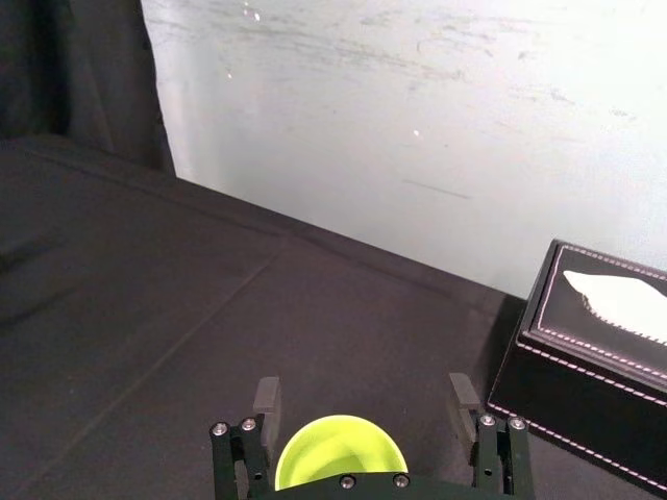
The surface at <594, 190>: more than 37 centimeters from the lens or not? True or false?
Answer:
True
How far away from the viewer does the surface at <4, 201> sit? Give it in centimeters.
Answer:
55
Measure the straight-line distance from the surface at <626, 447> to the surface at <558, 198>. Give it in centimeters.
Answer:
42
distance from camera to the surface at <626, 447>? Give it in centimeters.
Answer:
27
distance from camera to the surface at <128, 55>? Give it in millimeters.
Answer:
741
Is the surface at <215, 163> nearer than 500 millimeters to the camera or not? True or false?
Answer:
False
